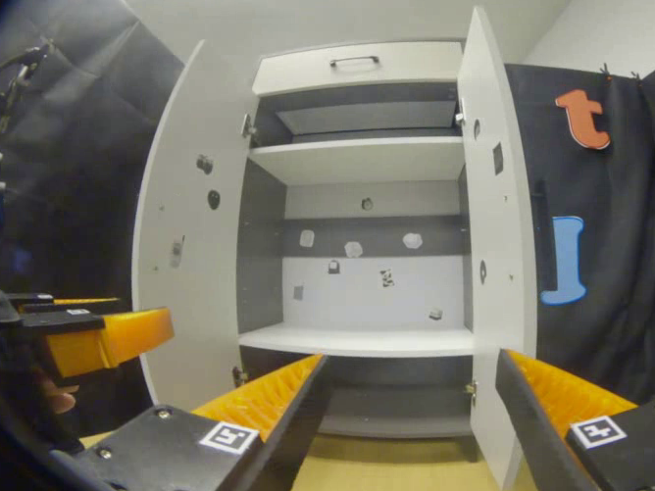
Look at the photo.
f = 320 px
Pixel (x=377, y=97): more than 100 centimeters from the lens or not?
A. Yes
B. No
B

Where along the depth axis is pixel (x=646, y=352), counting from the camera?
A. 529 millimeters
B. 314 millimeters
A

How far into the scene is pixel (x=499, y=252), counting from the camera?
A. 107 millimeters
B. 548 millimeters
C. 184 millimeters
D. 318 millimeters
D

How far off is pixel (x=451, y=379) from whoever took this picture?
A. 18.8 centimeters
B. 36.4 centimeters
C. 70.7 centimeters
C

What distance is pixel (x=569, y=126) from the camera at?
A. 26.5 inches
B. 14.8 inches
A

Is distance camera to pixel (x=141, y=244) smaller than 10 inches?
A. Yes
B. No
B

